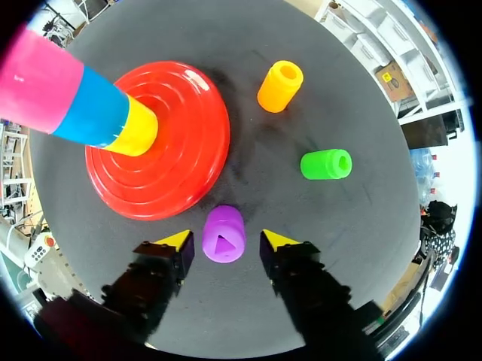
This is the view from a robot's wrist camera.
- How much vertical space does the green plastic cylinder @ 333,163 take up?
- 51mm
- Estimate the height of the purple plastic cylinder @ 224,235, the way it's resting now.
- 49mm
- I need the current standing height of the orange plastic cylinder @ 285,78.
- 51mm
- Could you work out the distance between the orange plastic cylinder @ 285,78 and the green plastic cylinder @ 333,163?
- 73mm
